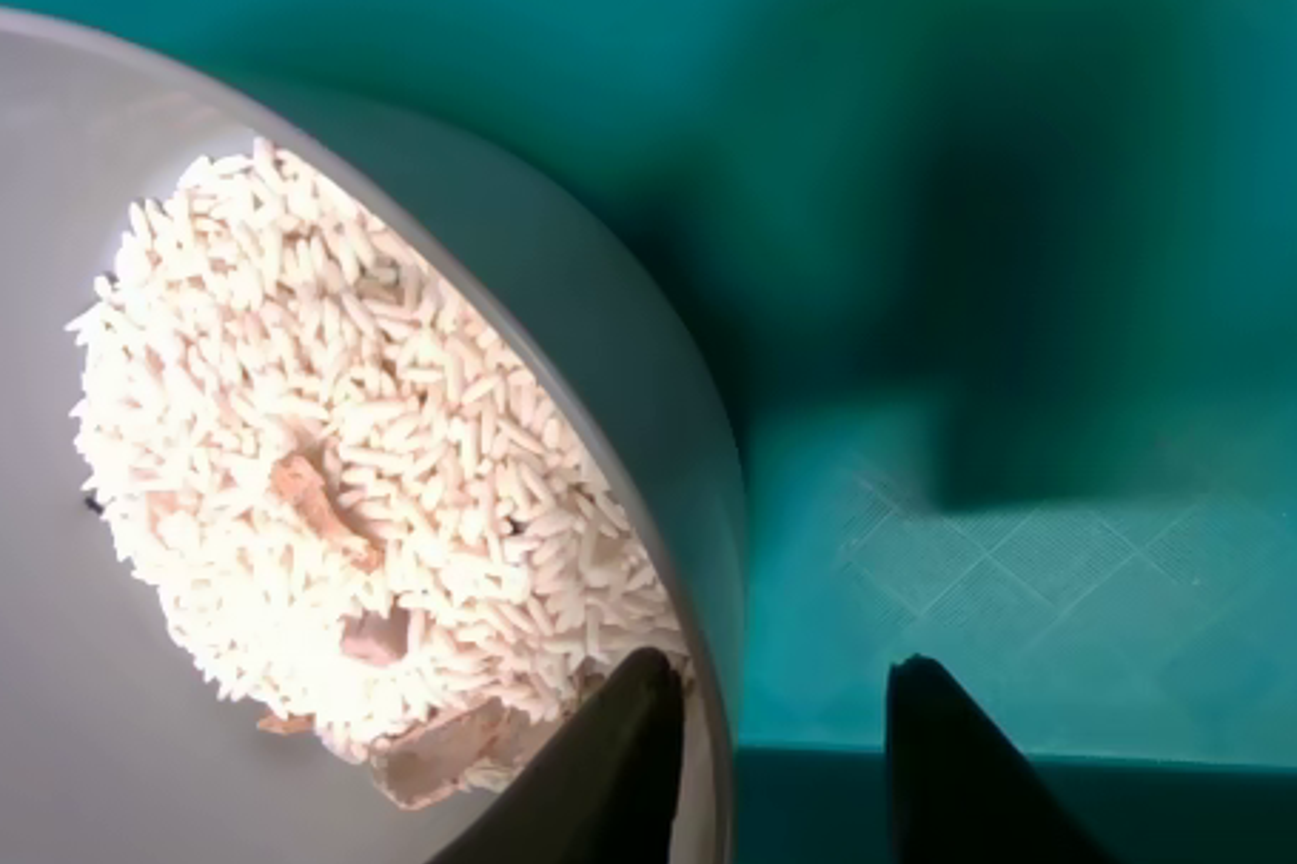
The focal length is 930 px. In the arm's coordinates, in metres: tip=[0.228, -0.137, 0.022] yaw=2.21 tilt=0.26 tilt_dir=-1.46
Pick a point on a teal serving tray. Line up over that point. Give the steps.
Teal serving tray: pixel (1158, 195)
Going straight down, the gripper lands at: (828, 561)
Error right in the image ≈ 0.034 m
Error up in the image ≈ 0.049 m
Image right, in the arm's axes = (cos(yaw), sin(yaw)) = (cos(2.21), sin(2.21)) = (-0.597, 0.803)
Image up, in the arm's axes = (-sin(yaw), cos(yaw)) = (-0.803, -0.597)
Move = error right × image right + error up × image up = 0.034 × (-0.597, 0.803) + 0.049 × (-0.803, -0.597) = (-0.060, -0.002) m
Goal = tip + move = (0.228, -0.137) + (-0.060, -0.002) = (0.168, -0.139) m
Length of the move = √((-0.060)² + (-0.002)²) = 0.060 m
Lined up before the move (within 0.02 m)? 0.060 ≥ 0.02, so no
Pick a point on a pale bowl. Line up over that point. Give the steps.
Pale bowl: pixel (44, 426)
Going straight down, the gripper lands at: (828, 561)
Error right in the image ≈ -0.108 m
Error up in the image ≈ 0.013 m
Image right, in the arm's axes = (cos(yaw), sin(yaw)) = (cos(2.21), sin(2.21)) = (-0.597, 0.803)
Image up, in the arm's axes = (-sin(yaw), cos(yaw)) = (-0.803, -0.597)
Move = error right × image right + error up × image up = -0.108 × (-0.597, 0.803) + 0.013 × (-0.803, -0.597) = (0.054, -0.094) m
Goal = tip + move = (0.228, -0.137) + (0.054, -0.094) = (0.282, -0.231) m
Length of the move = √(0.054² + (-0.094)²) = 0.108 m
Lined up before the move (within 0.02 m)? 0.108 ≥ 0.02, so no
